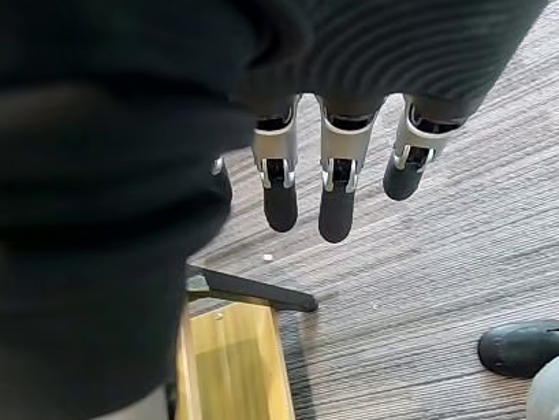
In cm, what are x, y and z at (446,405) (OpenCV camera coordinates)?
(20.9, 24.6, 48.6)

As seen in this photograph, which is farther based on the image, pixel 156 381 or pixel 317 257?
pixel 317 257

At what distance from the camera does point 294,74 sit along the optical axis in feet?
0.232

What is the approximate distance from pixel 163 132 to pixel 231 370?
1.789 ft

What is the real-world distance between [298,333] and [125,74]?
2.027ft

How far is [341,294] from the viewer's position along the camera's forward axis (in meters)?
0.601

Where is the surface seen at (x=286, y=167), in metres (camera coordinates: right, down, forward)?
(0.002, -0.014, 0.137)

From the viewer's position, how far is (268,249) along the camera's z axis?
696 millimetres

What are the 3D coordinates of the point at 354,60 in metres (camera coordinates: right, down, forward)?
(0.012, -0.024, 0.068)

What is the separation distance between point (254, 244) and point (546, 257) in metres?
0.438

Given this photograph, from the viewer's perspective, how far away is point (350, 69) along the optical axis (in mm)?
70

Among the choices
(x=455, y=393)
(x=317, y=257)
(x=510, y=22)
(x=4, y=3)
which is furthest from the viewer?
(x=317, y=257)

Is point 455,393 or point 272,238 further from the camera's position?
point 272,238

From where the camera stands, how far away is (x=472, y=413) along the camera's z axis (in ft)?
1.538

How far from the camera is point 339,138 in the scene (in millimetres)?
120

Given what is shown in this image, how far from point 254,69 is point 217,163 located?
1.5cm

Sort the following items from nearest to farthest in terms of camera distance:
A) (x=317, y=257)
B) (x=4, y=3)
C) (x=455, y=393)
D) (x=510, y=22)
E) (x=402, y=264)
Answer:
(x=4, y=3), (x=510, y=22), (x=455, y=393), (x=402, y=264), (x=317, y=257)

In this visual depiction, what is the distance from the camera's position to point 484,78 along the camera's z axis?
3.12 inches

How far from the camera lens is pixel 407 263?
0.559 meters

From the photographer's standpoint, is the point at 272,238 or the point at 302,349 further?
the point at 272,238

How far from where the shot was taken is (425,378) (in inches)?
19.98

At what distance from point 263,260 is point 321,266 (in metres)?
0.114

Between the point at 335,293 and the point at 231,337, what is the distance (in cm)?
16.6
